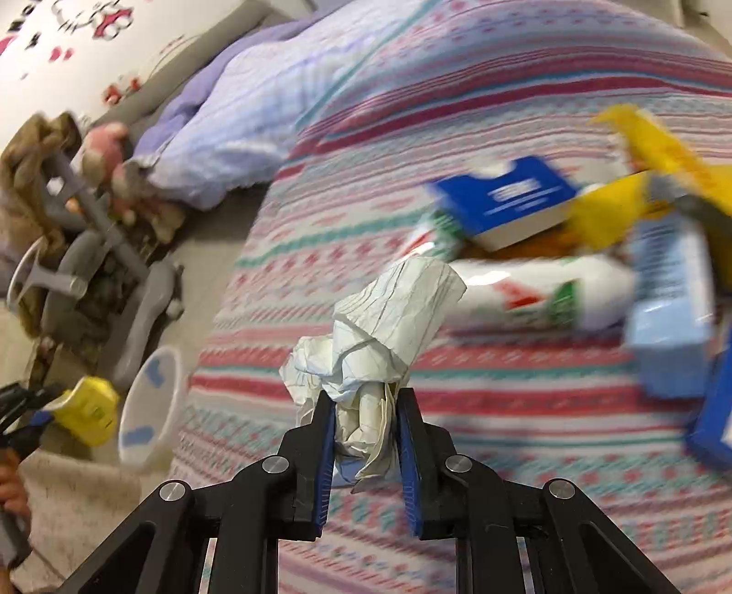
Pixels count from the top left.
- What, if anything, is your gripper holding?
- A crumpled piece of white paper
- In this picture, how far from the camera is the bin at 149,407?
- 432 mm
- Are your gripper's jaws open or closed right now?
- Partly closed, around an object
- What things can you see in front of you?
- Crumpled paper, boxes, a white tube, yellow packaging, a striped bedspread, stuffed toys, a white tub
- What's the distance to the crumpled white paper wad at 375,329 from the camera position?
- 96 mm
